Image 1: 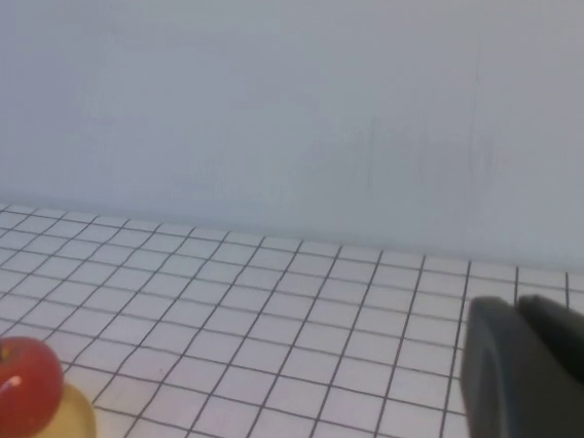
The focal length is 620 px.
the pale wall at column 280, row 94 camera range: 27.7 inches.
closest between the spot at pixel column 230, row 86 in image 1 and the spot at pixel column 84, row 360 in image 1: The spot at pixel column 84, row 360 in image 1.
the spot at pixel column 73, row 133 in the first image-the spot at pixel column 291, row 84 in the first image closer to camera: The spot at pixel column 291, row 84 in the first image.
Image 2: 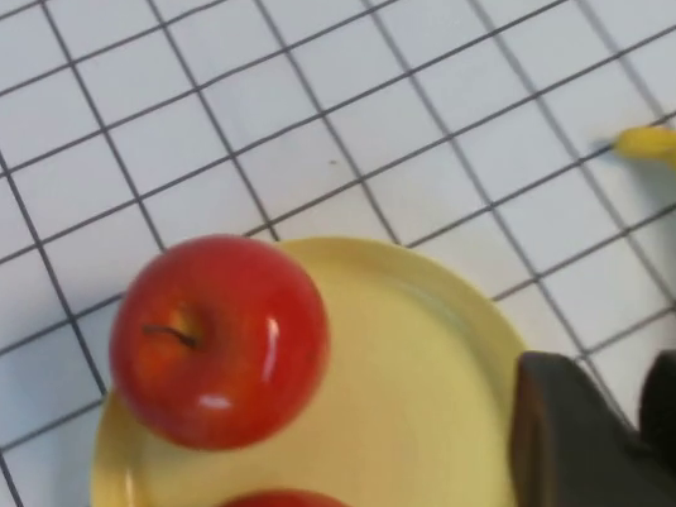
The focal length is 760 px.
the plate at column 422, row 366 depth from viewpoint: 13.6 inches.
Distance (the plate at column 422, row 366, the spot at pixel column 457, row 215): 2.9 inches.
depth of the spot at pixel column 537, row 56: 15.5 inches.
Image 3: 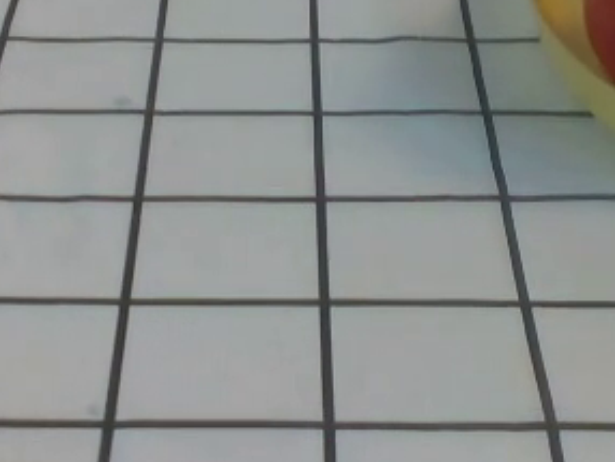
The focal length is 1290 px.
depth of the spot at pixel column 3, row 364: 11.7 inches.
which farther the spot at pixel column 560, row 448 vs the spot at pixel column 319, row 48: The spot at pixel column 319, row 48.
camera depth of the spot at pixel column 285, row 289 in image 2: 10.8 inches.
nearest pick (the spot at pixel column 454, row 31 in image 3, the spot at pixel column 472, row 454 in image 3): The spot at pixel column 472, row 454 in image 3.
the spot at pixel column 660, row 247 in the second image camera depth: 14.3 inches.
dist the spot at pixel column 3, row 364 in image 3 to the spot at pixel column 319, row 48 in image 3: 6.0 inches.
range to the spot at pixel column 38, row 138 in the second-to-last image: 14.8 inches.
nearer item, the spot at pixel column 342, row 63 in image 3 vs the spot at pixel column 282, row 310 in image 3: The spot at pixel column 282, row 310 in image 3.
